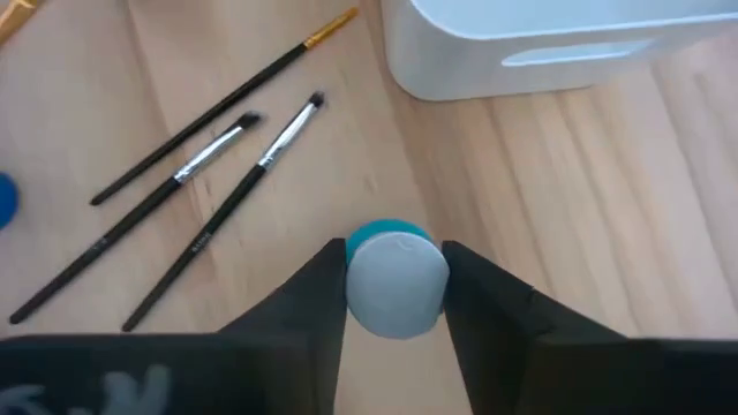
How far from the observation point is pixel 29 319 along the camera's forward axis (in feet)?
0.59

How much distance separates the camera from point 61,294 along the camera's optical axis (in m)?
0.18

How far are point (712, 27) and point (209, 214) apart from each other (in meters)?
0.21

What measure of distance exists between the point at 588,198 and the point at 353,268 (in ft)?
0.53

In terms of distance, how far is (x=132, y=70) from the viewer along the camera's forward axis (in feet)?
0.62

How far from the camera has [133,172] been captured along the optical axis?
0.18 m

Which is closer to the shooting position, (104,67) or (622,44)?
(622,44)

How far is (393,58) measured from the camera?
0.579ft

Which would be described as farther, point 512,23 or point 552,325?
point 512,23

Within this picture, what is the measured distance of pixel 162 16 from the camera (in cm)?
18.9

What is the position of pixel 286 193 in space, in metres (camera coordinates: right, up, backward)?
(-0.040, 0.008, -0.190)

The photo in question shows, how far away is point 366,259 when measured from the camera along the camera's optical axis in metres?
0.09

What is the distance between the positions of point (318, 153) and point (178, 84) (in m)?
0.08

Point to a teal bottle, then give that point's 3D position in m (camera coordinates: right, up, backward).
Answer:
(396, 280), at (0.008, -0.018, -0.094)

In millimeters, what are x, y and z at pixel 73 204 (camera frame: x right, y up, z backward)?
(-146, 3, -184)

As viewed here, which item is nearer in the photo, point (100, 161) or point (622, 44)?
point (622, 44)

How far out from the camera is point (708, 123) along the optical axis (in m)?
0.20

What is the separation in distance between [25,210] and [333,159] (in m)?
0.15
